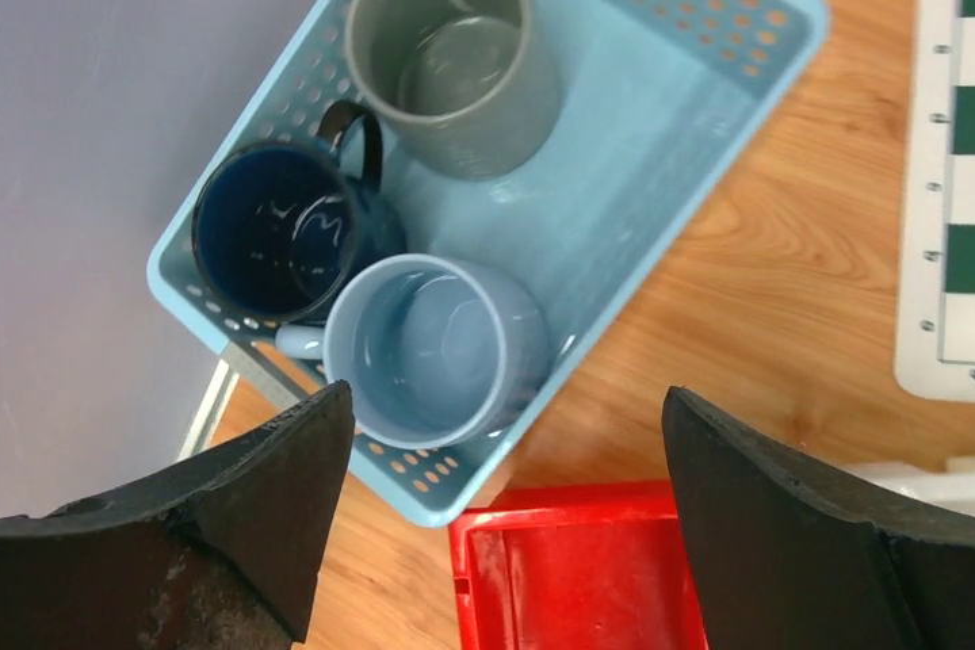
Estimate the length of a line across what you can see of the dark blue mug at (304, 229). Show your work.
Real size ≈ 8.5 cm
Opposite edges: (262, 143), (337, 296)
Apparent size = sqrt((337 - 262)^2 + (296 - 143)^2) = 170 px
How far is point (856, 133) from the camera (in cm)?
31.9
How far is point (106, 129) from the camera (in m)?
0.28
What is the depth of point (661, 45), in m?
0.33
